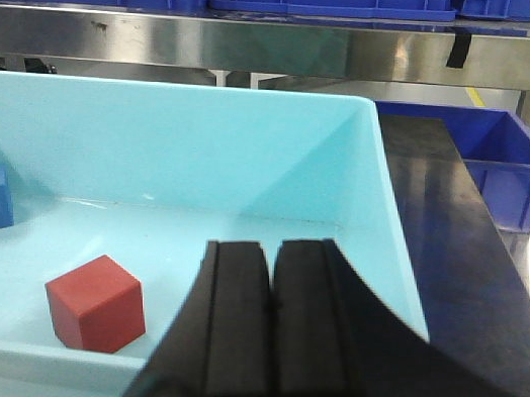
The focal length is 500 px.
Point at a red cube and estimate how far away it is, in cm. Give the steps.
Pixel: (97, 298)
Endpoints: (55, 329), (141, 287)
Span in the image = sqrt((141 - 55)^2 + (329 - 287)^2) = 96 px
True span ≈ 4.9 cm
Depth = focal length * true span / span in the image = 500 * 4.9 / 96 = 25.5 cm
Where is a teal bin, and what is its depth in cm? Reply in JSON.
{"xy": [133, 172], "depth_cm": 37.0}
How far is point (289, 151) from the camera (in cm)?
35.0
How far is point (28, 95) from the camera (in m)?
0.360
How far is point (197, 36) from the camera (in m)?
0.572
